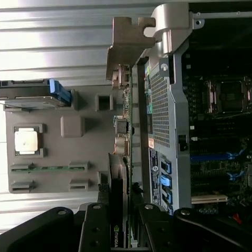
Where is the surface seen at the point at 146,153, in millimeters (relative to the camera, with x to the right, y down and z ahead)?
(40, 54, 410)

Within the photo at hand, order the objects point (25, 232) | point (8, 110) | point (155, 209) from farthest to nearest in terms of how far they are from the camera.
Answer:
1. point (8, 110)
2. point (155, 209)
3. point (25, 232)

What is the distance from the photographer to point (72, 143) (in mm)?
404

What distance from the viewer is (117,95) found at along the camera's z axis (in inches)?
16.20

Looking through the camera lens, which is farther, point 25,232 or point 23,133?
point 23,133

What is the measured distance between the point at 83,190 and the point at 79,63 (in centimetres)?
24.9

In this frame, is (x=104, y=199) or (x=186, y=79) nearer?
(x=104, y=199)

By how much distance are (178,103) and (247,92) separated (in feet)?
0.797

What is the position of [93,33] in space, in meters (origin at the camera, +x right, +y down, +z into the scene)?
(-0.065, -0.184, 0.408)

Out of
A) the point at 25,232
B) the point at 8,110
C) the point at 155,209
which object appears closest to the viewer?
the point at 25,232

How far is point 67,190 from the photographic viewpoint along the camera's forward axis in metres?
0.403

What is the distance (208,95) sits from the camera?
41.7 centimetres

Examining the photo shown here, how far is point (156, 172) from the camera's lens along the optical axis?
0.410 m

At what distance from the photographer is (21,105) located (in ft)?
1.066

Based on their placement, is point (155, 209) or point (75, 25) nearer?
point (155, 209)

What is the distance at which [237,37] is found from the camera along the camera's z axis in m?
0.357

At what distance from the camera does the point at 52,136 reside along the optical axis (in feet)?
1.304

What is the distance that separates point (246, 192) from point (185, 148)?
0.264 meters

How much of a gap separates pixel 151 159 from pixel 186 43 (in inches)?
8.73

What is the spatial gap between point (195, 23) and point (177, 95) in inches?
3.54

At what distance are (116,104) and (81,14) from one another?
0.191 metres

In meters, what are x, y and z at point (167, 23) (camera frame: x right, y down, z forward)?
(0.050, -0.123, 0.253)

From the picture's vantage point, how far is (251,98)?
0.422 meters
